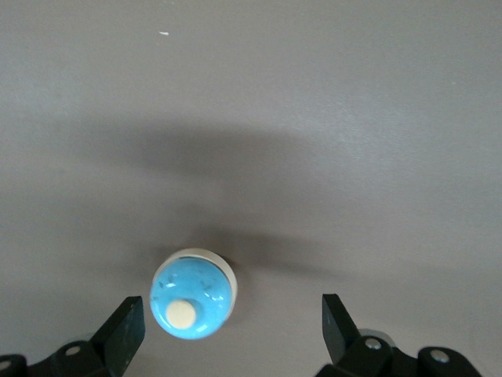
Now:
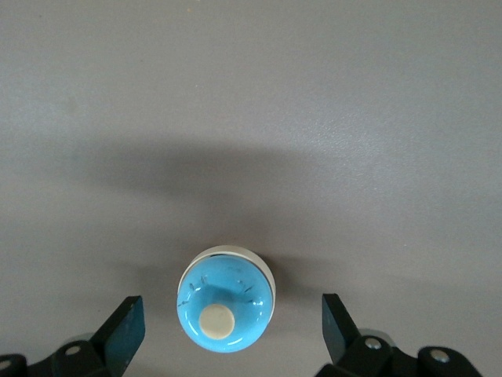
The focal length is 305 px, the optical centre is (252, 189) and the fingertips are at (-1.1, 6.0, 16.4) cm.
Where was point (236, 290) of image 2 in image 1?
[197, 289]
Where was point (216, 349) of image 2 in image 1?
[182, 336]
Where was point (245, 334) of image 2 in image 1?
[206, 324]
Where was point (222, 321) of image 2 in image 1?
[185, 314]
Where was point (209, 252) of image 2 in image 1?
[181, 253]
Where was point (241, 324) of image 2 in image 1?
[202, 316]
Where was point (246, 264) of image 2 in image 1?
[208, 265]
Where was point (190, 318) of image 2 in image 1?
[160, 311]
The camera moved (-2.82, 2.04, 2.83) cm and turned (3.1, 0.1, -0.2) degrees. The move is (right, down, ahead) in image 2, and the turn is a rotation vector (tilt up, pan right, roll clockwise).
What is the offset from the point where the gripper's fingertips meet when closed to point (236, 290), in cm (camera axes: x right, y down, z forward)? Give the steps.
In image 1: (197, 289)
Lens distortion: small
Corrected for the turn = (197, 289) rotated by (-3.1, -0.1, 0.2) degrees = (195, 307)
Shift in x = 195 - 236 = -41 px
Pixels from centre = 195 - 252 = -57 px
Depth = (focal length * move right - pixels from centre * move ahead) / shift = (305 * (-2.82) - (-57) * 2.83) / (-41) = (-860.1 - (-161.31)) / (-41) = -698.79 / (-41) = 17.0 cm
Right of the camera = (x - centre x) * depth / focal length = (236 - 252) * 17.0 / 305 = -0.9 cm
Down from the camera = (y - centre y) * depth / focal length = (290 - 189) * 17.0 / 305 = 5.6 cm
Offset = (right, down, depth) - fingertips = (-0.9, 5.6, 17.0) - (-1.1, 6.0, 16.4) = (0.2, -0.4, 0.6) cm
Between the fingers? maybe
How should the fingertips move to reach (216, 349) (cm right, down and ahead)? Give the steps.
In image 1: (182, 336)
Lens distortion: small
Corrected for the turn = (182, 336) rotated by (-3.1, -0.1, 0.2) degrees = (179, 357)
Shift in x = 179 - 216 = -37 px
Pixels from centre = 179 - 252 = -73 px
Depth = (focal length * move right - pixels from centre * move ahead) / shift = (305 * (-2.82) - (-73) * 2.83) / (-37) = (-860.1 - (-206.59)) / (-37) = -653.51 / (-37) = 17.7 cm
Right of the camera = (x - centre x) * depth / focal length = (216 - 252) * 17.7 / 305 = -2.1 cm
Down from the camera = (y - centre y) * depth / focal length = (349 - 189) * 17.7 / 305 = 9.3 cm
Offset = (right, down, depth) - fingertips = (-2.1, 9.3, 17.7) - (-1.1, 6.0, 16.4) = (-1.0, 3.3, 1.3) cm
Between the fingers? no
